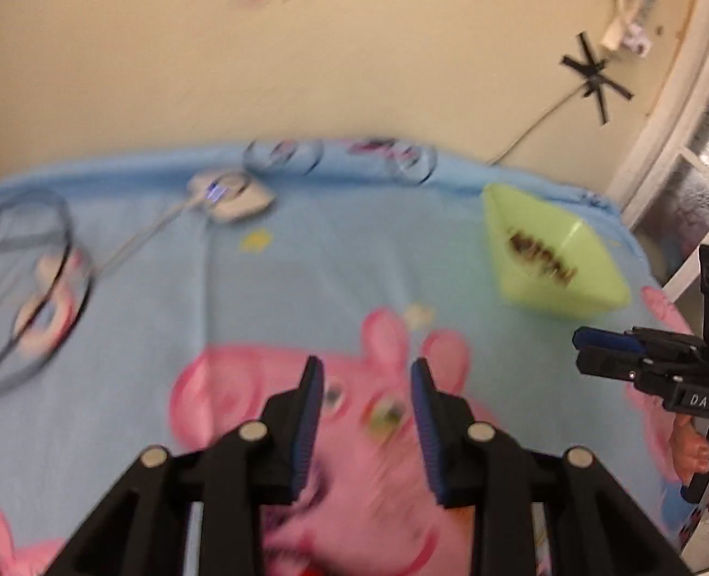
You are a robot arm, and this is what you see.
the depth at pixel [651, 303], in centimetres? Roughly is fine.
38 cm

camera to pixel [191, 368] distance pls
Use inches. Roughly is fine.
8 in

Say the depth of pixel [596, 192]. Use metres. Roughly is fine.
0.57 m

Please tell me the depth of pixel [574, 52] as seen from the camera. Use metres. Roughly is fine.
0.32 m

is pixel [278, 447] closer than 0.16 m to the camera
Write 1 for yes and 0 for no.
1

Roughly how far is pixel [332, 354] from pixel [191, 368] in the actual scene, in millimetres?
98 mm

